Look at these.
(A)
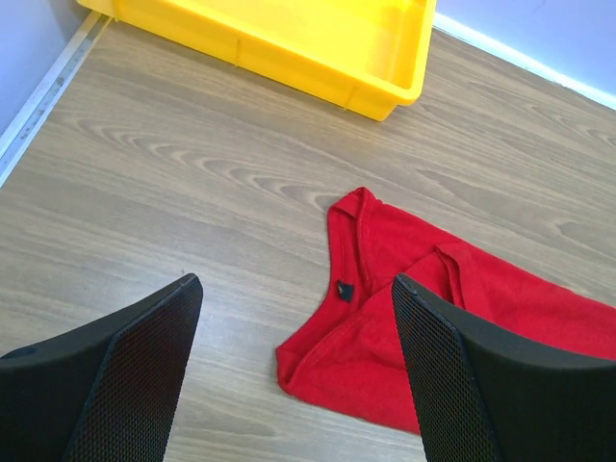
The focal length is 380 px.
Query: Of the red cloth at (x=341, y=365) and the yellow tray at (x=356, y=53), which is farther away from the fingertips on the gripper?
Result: the yellow tray
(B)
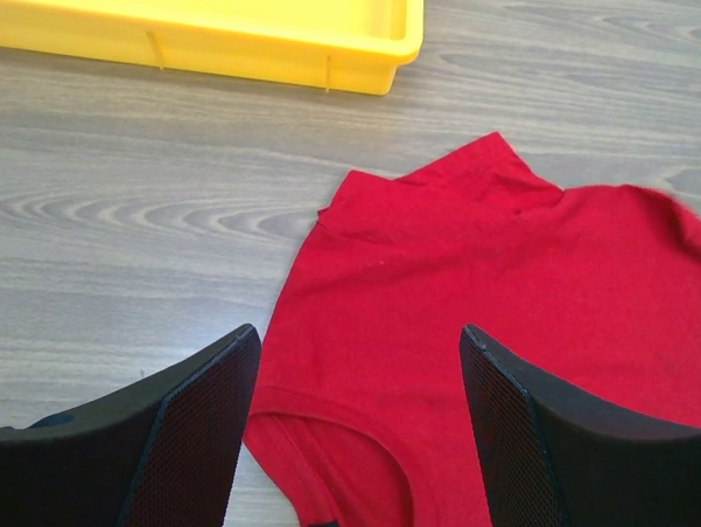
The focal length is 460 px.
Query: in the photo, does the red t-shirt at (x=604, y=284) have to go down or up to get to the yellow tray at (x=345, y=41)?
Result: up
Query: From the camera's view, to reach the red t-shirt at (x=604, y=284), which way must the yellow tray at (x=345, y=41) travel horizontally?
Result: right
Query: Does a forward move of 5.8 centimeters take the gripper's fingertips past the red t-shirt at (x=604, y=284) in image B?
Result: no
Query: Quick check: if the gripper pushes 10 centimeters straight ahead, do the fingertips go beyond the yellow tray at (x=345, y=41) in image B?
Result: no
